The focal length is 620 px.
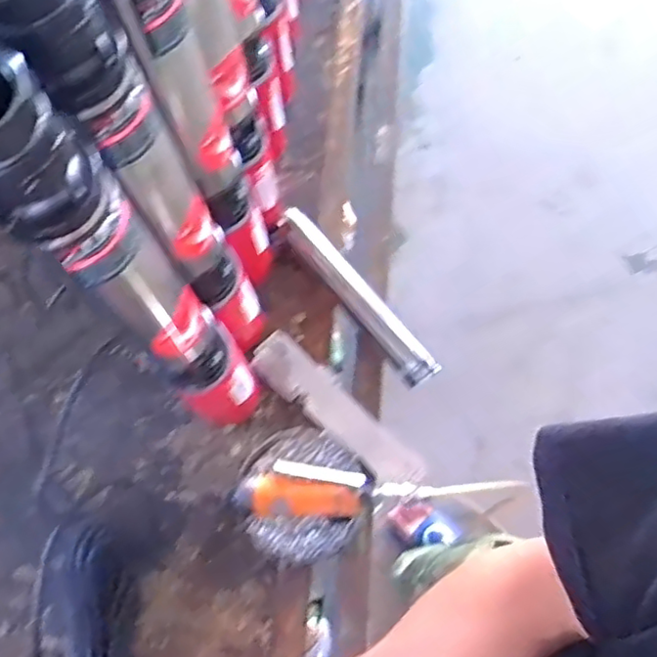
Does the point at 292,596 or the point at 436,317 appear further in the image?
the point at 436,317

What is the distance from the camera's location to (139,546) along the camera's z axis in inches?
27.22

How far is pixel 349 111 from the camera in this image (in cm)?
89.6

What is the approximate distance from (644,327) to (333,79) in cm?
134.5

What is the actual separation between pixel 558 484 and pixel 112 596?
0.517m

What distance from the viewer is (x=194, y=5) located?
1.593 ft

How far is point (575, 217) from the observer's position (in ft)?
5.887

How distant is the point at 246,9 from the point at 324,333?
14.99 inches

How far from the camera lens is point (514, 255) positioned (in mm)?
1912

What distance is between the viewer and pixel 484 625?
0.451 metres

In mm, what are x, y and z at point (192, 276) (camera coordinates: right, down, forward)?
(-121, -47, 550)

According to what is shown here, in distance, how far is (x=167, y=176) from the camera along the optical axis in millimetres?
467

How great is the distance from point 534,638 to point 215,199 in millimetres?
457

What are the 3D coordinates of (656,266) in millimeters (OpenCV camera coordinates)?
(924, -175, 1742)

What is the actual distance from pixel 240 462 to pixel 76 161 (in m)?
0.482

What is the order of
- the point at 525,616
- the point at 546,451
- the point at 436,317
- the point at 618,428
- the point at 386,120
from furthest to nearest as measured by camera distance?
the point at 436,317, the point at 386,120, the point at 525,616, the point at 546,451, the point at 618,428

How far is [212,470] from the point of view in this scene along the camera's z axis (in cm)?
72.6

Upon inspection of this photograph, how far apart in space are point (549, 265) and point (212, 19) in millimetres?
1560

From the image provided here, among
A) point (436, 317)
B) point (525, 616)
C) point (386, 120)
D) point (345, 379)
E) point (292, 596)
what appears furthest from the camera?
point (436, 317)

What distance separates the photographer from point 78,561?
0.654 metres

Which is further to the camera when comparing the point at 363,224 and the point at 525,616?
the point at 363,224

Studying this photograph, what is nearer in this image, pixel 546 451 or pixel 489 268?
pixel 546 451

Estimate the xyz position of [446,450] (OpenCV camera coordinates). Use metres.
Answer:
(0.321, 0.332, 1.684)
